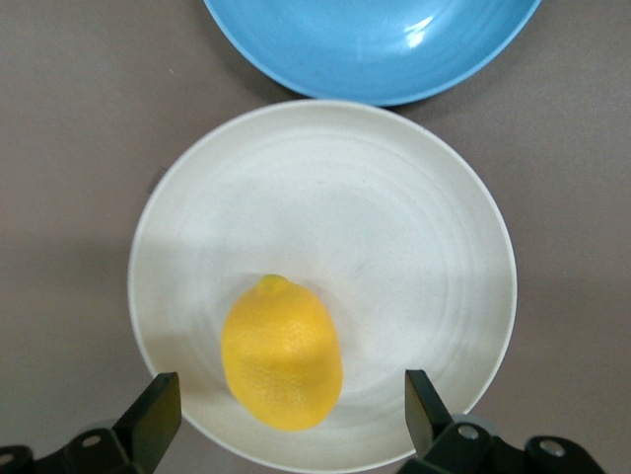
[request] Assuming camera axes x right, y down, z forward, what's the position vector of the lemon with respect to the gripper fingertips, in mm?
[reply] [-6, -4, 19]
